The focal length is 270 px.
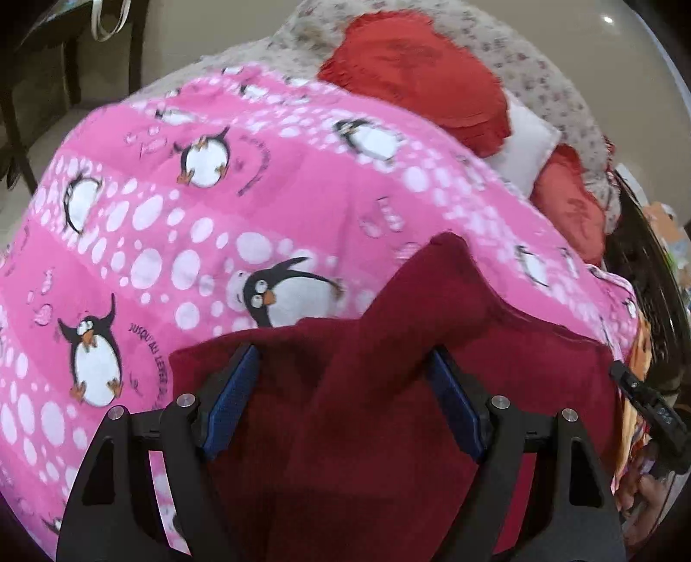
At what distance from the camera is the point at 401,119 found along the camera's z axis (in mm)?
208

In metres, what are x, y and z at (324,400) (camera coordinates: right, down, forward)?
(-0.007, 0.051, 0.108)

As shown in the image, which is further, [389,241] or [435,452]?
[389,241]

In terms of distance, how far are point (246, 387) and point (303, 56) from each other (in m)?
0.735

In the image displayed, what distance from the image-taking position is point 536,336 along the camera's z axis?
5.83 inches

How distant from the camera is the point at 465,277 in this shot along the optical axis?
141 millimetres

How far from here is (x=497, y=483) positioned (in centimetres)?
4.1

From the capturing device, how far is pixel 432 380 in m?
0.105

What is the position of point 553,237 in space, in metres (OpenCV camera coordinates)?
(0.270, -0.058, 0.258)

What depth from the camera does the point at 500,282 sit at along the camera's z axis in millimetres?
176

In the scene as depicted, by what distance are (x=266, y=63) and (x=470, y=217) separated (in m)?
0.554

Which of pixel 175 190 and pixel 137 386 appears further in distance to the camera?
pixel 175 190

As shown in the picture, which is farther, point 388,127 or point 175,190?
point 388,127

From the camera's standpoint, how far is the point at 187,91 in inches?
8.83

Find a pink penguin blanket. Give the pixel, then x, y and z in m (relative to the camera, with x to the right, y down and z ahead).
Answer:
(259,208), at (-0.045, -0.041, 0.137)

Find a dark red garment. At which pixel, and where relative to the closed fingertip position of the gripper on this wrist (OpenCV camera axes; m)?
[389, 389], offset (0.022, 0.014, -0.016)

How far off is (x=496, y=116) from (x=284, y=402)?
585 mm

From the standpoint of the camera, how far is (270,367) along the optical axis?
115 mm

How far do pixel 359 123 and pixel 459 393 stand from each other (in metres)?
0.193
